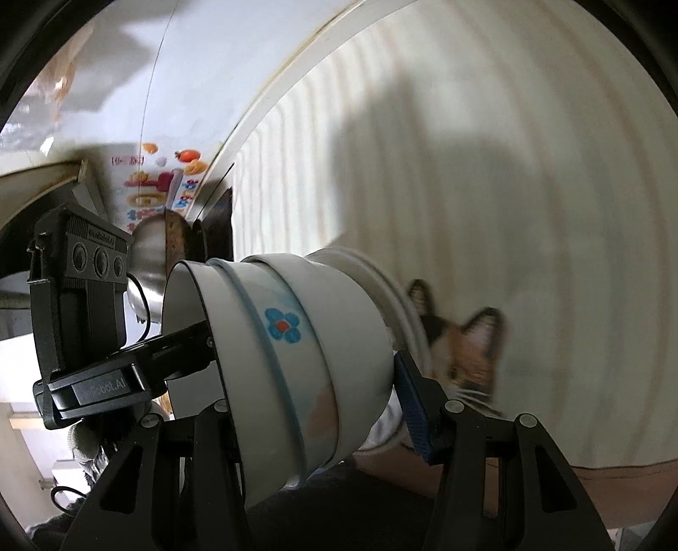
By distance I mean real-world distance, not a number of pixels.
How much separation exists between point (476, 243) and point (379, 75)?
0.694 ft

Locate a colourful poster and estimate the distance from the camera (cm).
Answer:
(157, 182), 58.8 cm

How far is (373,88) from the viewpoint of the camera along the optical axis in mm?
225

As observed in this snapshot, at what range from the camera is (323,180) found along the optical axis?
29.9 centimetres

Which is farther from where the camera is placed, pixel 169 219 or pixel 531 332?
pixel 169 219

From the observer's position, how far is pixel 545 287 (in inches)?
5.41

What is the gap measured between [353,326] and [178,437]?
82 millimetres

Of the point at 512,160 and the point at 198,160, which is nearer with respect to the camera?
the point at 512,160

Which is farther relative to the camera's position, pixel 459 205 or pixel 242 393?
pixel 459 205

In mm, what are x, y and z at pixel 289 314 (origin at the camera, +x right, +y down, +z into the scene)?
(-18, 9, 94)

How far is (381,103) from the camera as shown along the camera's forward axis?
0.221 meters

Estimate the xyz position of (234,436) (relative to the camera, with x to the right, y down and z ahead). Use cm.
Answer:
(-3.5, 4.9, 7.4)

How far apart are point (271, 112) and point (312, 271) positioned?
430 mm

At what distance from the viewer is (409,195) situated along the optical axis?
0.215 meters

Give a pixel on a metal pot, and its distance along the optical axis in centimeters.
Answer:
[148, 250], 50.5 centimeters

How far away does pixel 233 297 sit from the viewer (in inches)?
3.45

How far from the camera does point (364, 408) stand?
104 mm

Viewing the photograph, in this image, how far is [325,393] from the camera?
9.1 cm

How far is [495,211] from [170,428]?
0.220 meters
